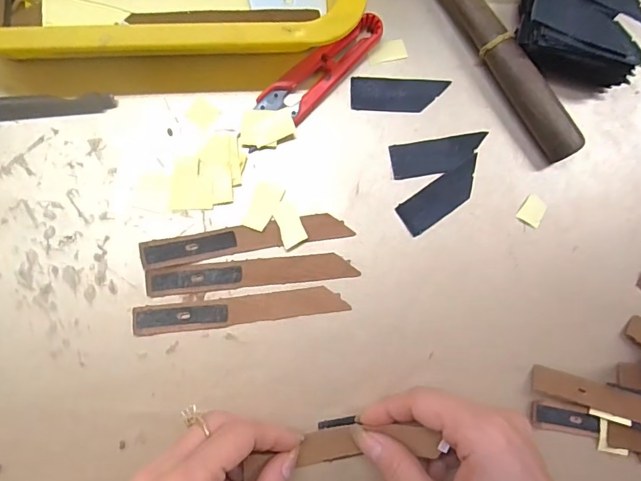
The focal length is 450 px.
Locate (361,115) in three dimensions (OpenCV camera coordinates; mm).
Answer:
(27, -82, 299)

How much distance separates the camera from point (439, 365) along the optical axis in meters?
0.28

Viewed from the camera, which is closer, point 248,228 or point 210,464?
point 210,464

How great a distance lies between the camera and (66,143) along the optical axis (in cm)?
27.7

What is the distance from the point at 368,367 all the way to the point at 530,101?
7.86 inches

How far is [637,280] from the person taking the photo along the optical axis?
303 millimetres

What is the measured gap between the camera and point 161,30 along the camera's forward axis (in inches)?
9.94

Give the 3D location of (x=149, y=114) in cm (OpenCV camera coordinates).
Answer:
(-10.8, -7.9, 28.5)

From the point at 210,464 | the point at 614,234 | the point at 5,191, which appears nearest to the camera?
the point at 210,464

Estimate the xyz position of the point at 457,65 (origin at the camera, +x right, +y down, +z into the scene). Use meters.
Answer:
(0.094, -0.120, 0.310)

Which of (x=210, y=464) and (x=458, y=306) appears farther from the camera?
(x=458, y=306)

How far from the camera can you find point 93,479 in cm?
25.6

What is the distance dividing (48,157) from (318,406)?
0.736 feet

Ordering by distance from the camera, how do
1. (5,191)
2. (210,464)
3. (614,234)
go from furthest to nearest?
1. (614,234)
2. (5,191)
3. (210,464)

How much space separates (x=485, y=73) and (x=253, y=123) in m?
0.16

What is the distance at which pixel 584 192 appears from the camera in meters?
0.31

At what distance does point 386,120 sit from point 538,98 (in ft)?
0.32

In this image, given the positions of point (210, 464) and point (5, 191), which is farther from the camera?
point (5, 191)

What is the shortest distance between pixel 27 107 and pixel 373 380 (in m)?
0.27

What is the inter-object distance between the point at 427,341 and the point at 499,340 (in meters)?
0.05

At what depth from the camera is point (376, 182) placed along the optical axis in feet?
0.97

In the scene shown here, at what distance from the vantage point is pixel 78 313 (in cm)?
26.8

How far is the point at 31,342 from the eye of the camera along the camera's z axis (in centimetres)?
26.2
